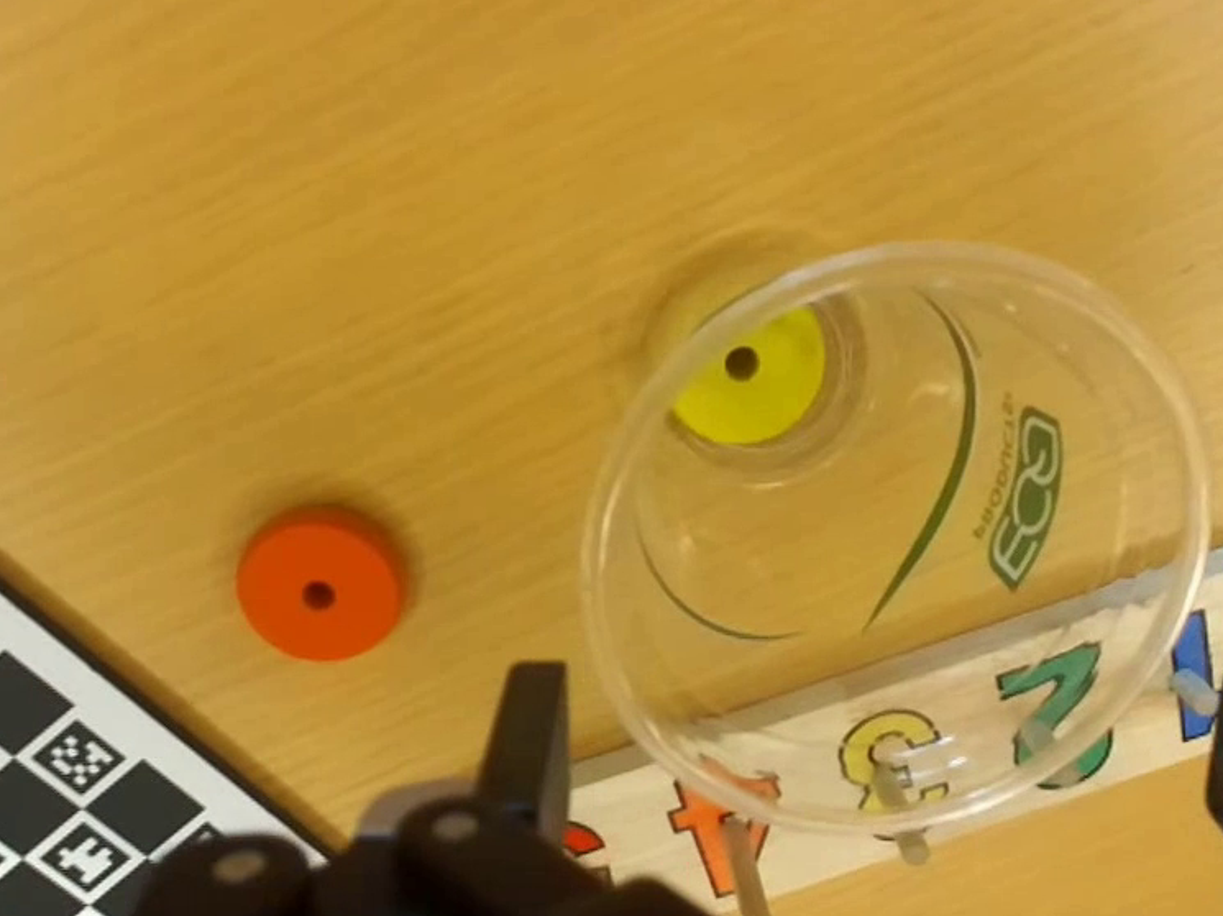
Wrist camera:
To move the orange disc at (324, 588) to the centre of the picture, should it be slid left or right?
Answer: Right.
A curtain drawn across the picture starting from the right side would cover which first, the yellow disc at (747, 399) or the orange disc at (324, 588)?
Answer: The yellow disc.
